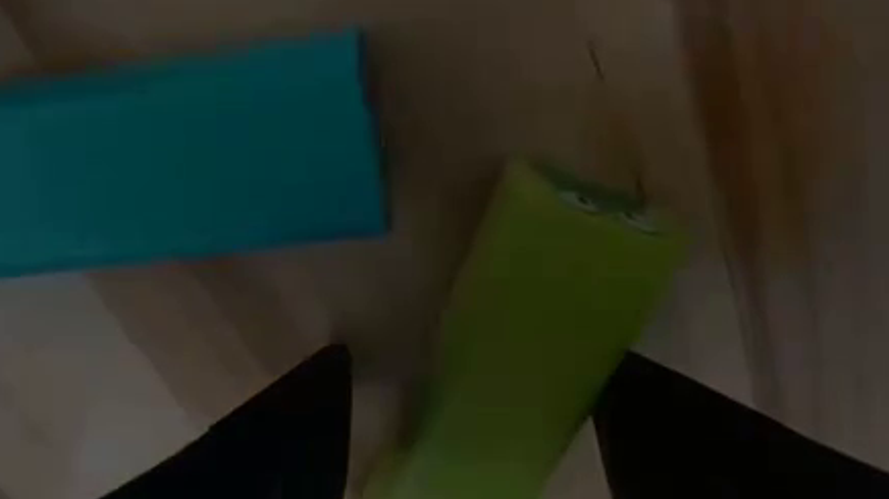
Query: Would a person facing the camera see the small yellow-green oblong block at (514,365) to the right of the cyan oblong block at (88,161)?
Result: No.
Query: If this photo were rotated a quarter turn clockwise, would the small yellow-green oblong block at (514,365) end up above or below the cyan oblong block at (88,161)?
Result: Below.
